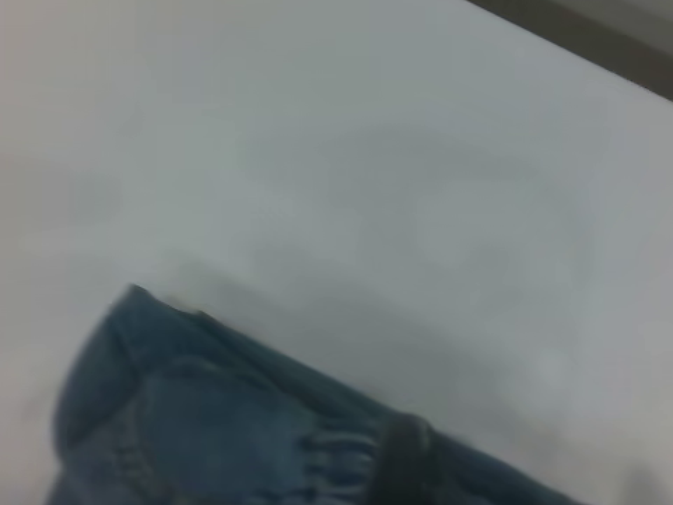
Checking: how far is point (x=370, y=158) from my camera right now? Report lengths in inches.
~18.0 inches
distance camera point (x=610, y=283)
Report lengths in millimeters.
~390 millimeters
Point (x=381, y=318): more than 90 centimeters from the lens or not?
no
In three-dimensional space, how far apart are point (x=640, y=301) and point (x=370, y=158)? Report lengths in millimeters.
~156 millimeters
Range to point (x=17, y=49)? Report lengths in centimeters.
~57.7 centimeters
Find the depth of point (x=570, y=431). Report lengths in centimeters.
~37.5 centimeters
